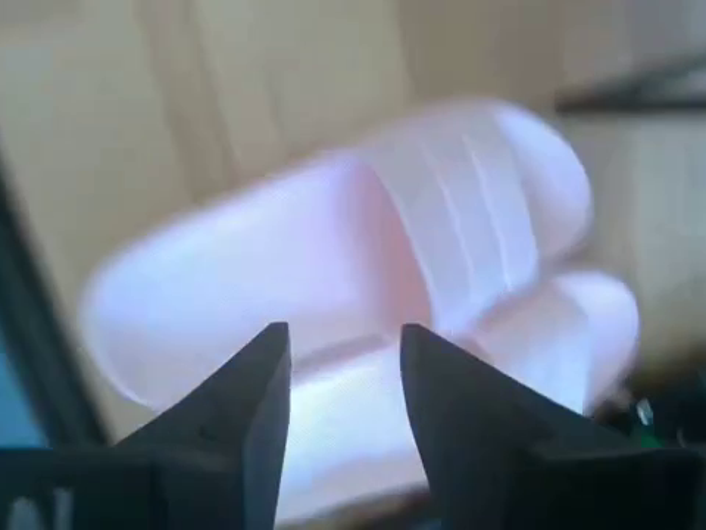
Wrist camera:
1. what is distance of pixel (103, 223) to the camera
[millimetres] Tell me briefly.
Relative to the camera, pixel (103, 223) sits at a depth of 216 millimetres.
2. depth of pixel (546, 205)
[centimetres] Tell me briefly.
In this image, the depth of pixel (546, 205) is roughly 28.5 centimetres.
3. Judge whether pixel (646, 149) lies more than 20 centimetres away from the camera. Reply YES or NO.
YES.
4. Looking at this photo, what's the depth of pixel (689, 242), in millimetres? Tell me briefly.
Looking through the camera, pixel (689, 242) is about 335 millimetres away.
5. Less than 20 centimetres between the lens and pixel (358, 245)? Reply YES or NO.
NO.
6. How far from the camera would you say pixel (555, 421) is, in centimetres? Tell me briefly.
The estimated depth of pixel (555, 421) from the camera is 6.5 centimetres.
